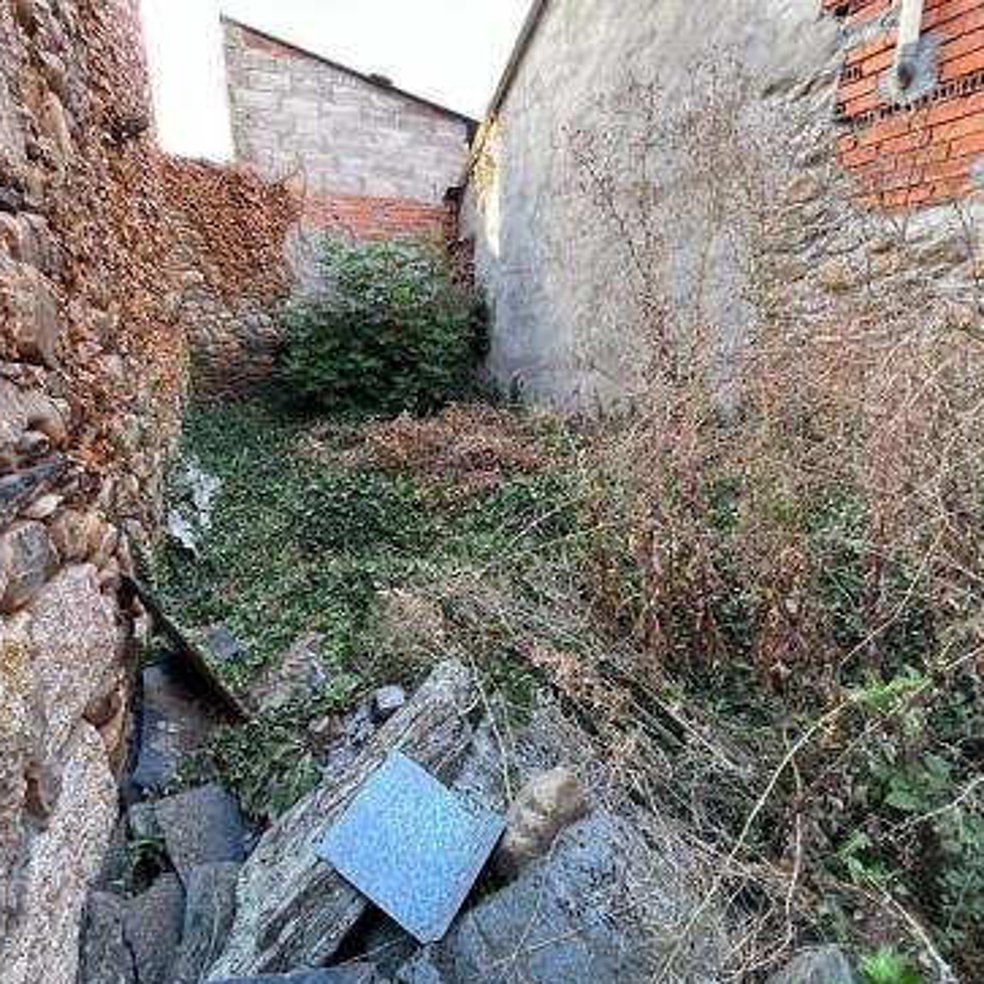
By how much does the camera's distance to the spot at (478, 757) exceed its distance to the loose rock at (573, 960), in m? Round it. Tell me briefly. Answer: Something like 0.4 m.
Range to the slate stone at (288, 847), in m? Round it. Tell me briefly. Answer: Somewhere near 1.8 m.
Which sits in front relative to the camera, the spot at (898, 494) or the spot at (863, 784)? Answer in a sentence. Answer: The spot at (863, 784) sits closer.
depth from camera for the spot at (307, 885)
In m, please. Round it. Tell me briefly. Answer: Close to 1.7 m.
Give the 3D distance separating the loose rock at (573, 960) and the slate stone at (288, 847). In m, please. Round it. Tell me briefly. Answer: 0.7 m or so.
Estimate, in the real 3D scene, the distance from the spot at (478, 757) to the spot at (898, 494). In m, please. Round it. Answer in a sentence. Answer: My estimate is 1.2 m.
